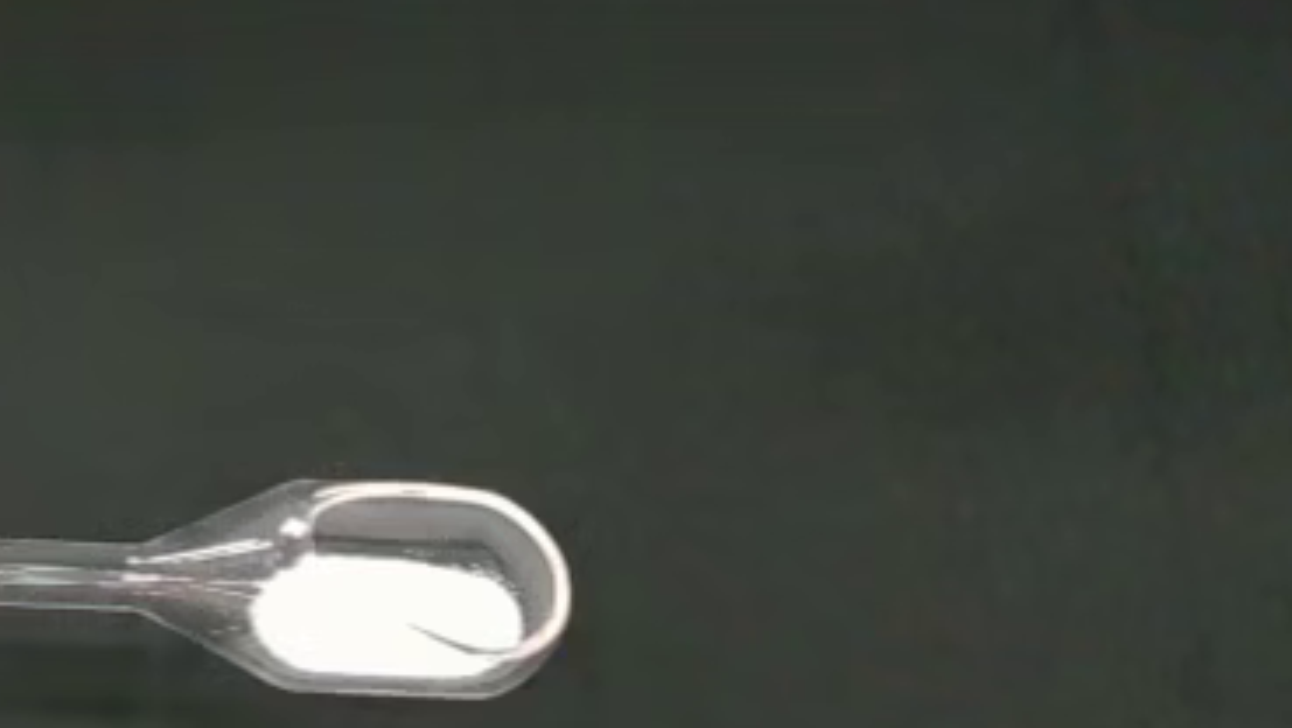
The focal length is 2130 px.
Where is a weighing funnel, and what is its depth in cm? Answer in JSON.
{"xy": [358, 589], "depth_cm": 36.2}
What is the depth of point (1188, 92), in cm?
44.1
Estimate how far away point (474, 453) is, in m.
0.389
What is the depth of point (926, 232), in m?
0.420
